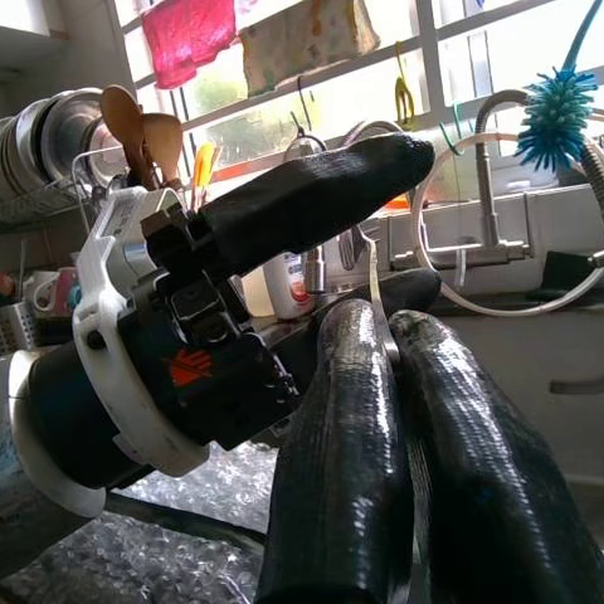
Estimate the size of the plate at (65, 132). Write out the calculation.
Physical size ≈ 15.7 cm
Opposite edges: (48, 174), (85, 88)
Size in pixels = √((85 - 48)² + (174 - 88)²) = 94 px
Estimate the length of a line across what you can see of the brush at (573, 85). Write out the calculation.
Physical size ≈ 4.6 cm
Opposite edges: (541, 78), (594, 90)
Size in pixels = √((594 - 541)² + (90 - 78)²) = 54 px
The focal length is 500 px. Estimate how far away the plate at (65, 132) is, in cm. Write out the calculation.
Depth = focal length · physical size / size in pixels = 500 · 15.7 / 94 = 83.5 cm
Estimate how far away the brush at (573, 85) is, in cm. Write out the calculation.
Depth = focal length · physical size / size in pixels = 500 · 4.6 / 54 = 42.6 cm
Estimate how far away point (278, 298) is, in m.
0.778
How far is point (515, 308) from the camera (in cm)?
60.6
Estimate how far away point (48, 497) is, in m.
0.143
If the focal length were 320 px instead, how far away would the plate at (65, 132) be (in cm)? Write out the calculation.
Depth = focal length · physical size / size in pixels = 320 · 15.7 / 94 = 53.4 cm
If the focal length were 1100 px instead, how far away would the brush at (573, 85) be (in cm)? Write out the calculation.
Depth = focal length · physical size / size in pixels = 1100 · 4.6 / 54 = 93.7 cm
